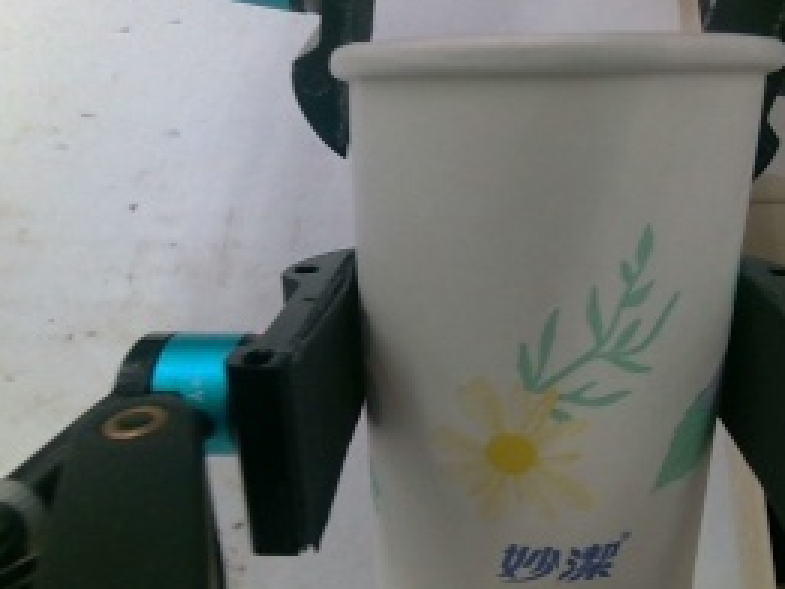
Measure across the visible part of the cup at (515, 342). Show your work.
Physical size ≈ 4.4 cm
Opposite edges: (365, 342), (726, 342)
Size in the image = 726 - 365 = 361 px
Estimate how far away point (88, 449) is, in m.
0.06
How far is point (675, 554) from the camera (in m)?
0.08
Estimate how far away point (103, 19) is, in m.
0.26
